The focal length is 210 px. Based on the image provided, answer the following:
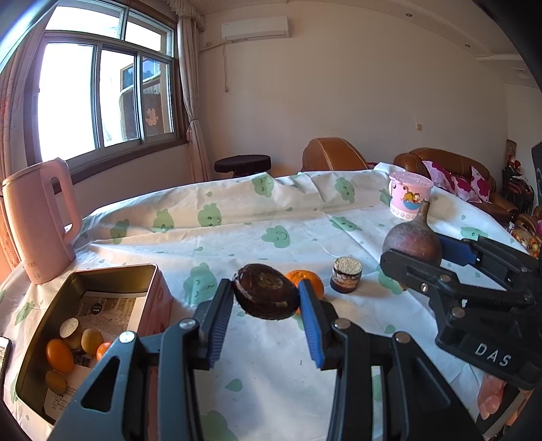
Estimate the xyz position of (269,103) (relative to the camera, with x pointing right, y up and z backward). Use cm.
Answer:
(5.4, 149.9, -208.2)

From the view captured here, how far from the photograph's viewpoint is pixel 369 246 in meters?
0.280

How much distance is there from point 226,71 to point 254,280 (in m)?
2.702

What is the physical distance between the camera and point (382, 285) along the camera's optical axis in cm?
21.0

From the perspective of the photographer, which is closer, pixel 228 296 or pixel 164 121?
pixel 228 296

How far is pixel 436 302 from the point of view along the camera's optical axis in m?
0.073

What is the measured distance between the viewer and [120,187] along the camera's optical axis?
3.864 ft

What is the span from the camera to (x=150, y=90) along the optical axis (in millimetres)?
1486

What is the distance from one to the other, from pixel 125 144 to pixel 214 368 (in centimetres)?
170.8

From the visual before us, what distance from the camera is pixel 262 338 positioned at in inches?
6.69

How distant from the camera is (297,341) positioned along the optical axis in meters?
0.165

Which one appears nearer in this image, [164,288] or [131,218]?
[164,288]

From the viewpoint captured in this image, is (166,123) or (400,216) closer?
(400,216)

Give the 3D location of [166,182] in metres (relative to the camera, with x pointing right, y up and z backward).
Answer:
(-0.932, 0.469, -1.762)

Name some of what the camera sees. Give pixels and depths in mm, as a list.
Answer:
- flat dark brown fruit [264, 292]: 108 mm
- open tin [112, 271]: 196 mm
- tabletop [271, 356]: 153 mm

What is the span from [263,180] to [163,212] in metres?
0.209

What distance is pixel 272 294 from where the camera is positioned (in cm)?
10.8

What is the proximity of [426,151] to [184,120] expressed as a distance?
2.939 metres
